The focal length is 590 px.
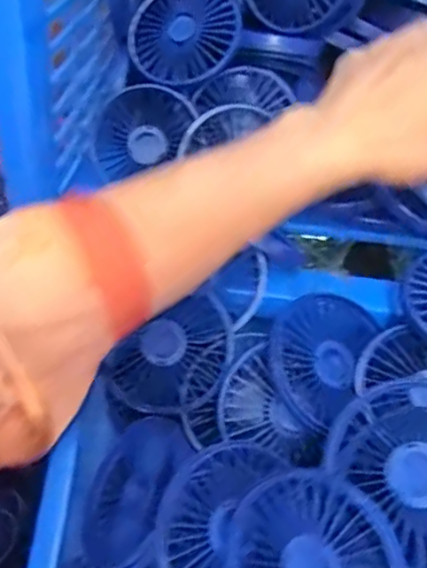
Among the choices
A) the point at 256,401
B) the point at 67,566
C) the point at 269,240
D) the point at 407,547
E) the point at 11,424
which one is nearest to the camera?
the point at 11,424

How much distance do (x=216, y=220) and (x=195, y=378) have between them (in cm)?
12.8

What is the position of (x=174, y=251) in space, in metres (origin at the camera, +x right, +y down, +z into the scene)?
(-0.018, -0.015, 0.281)

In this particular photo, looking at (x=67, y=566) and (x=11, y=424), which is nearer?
(x=11, y=424)

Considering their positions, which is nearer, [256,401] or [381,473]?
[381,473]

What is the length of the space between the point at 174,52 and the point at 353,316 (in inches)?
9.69

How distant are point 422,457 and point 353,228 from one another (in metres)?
0.216

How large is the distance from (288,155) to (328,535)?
184 mm

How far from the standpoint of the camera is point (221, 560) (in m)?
0.302

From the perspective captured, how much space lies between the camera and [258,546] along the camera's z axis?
0.307 metres

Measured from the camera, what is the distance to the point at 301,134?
0.299 meters

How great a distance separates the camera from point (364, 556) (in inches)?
10.53

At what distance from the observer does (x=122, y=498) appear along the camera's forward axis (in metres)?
0.342

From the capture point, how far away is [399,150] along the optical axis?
0.307m

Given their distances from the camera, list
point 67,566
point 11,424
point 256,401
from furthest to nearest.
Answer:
point 256,401 > point 67,566 > point 11,424

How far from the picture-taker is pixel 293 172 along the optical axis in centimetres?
29.5

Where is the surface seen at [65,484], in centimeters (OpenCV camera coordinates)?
(-8.1, 11.0, 32.1)

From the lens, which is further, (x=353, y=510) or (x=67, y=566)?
(x=67, y=566)

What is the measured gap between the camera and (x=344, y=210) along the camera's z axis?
0.453 metres

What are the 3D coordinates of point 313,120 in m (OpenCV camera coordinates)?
(0.051, -0.084, 0.305)

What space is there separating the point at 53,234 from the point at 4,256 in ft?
0.075

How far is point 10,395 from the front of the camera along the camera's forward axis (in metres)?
0.235

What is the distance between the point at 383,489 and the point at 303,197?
148 mm
